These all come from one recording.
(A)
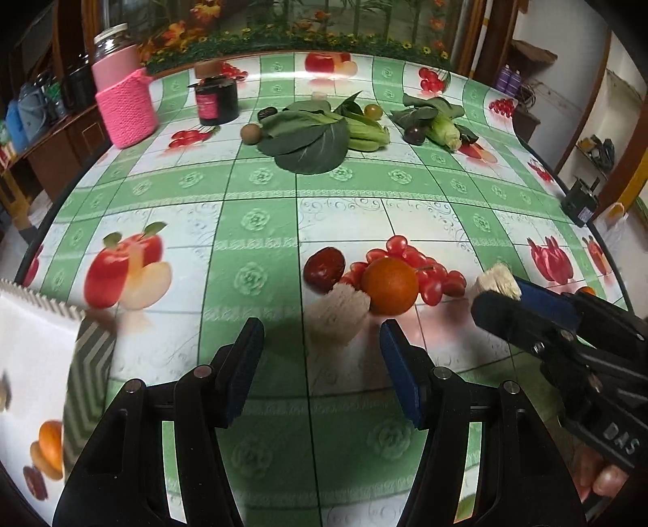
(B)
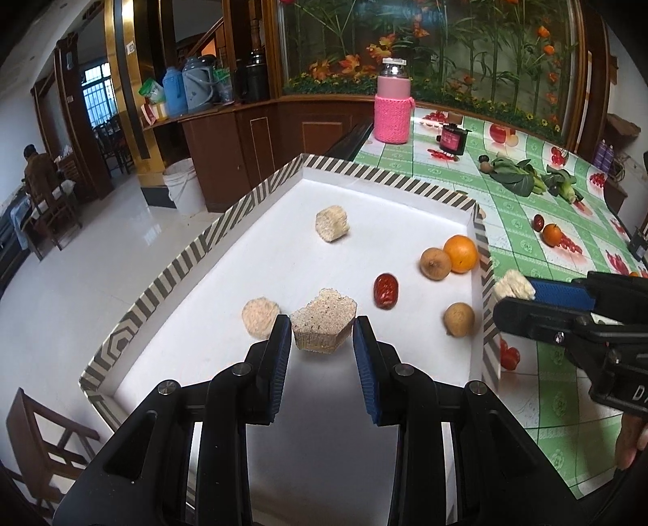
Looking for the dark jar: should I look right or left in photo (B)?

Right

